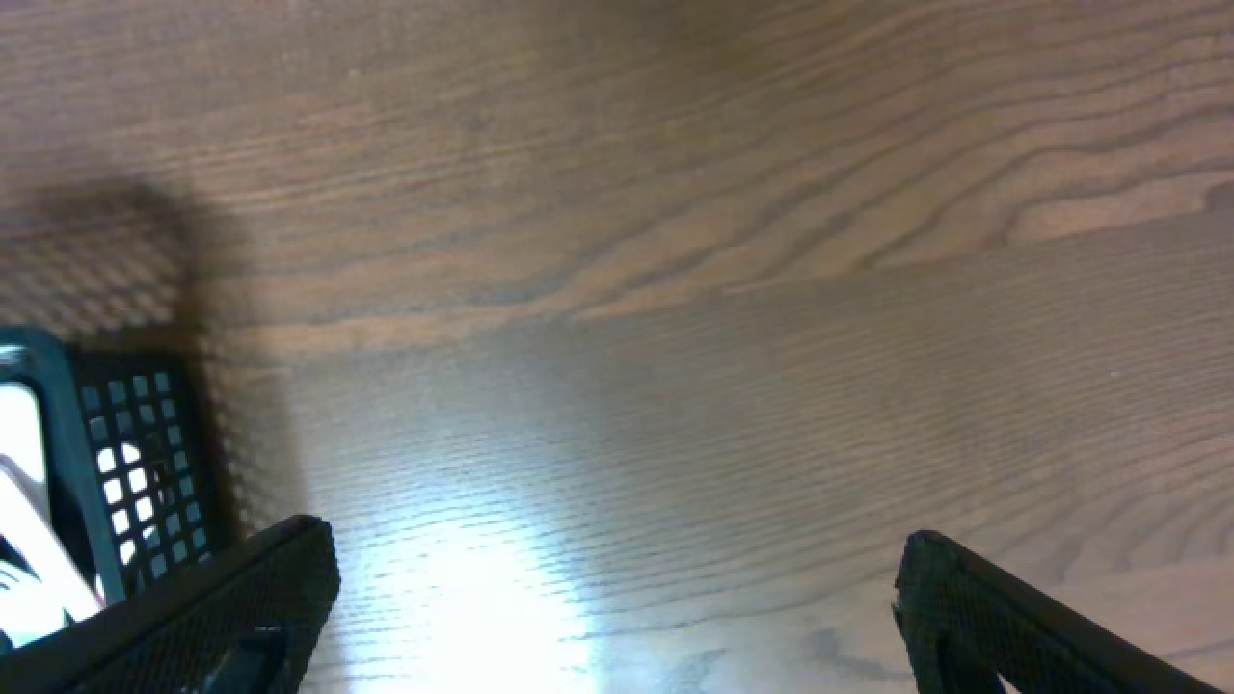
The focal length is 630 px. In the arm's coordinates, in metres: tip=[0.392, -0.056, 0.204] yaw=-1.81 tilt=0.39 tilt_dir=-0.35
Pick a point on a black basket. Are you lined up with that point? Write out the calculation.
Black basket: pixel (139, 523)
Spot straight below the gripper: (593, 398)
Error right in the image ≈ -0.181 m
Error up in the image ≈ -0.044 m
Image right, in the arm's axes = (cos(yaw), sin(yaw)) = (cos(-1.81), sin(-1.81)) = (-0.237, -0.972)
Image up, in the arm's axes = (-sin(yaw), cos(yaw)) = (0.972, -0.237)
Move = error right · image right + error up · image up = -0.181 · (-0.237, -0.972) + (-0.044) · (0.972, -0.237) = (0.000, 0.186) m
Target = tip + move = (0.392, -0.056) + (0.000, 0.186) = (0.392, 0.130) m
Distance to move = √(0.000² + 0.186²) = 0.186 m
Lined up (within 0.02 m)? 0.186 ≥ 0.02, so no
